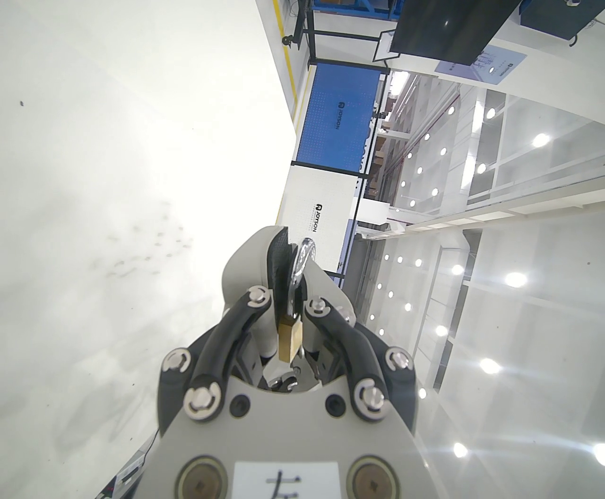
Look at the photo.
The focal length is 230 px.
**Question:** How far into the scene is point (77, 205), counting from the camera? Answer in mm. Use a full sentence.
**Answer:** Point (77, 205) lies at roughly 132 mm from the camera.

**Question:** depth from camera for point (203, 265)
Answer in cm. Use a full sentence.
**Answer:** The z-distance from the camera to point (203, 265) is 31.4 cm.

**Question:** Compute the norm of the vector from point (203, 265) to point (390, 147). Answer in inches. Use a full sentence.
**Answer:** The segment joining point (203, 265) and point (390, 147) has a length of 351.2 in.

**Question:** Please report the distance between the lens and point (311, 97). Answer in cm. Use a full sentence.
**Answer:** Seen from the camera, point (311, 97) lies at a depth of 320.4 cm.

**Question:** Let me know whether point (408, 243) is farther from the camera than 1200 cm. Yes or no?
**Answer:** no

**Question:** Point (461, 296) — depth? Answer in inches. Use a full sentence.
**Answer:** Point (461, 296) sits 239.9 in from the camera.

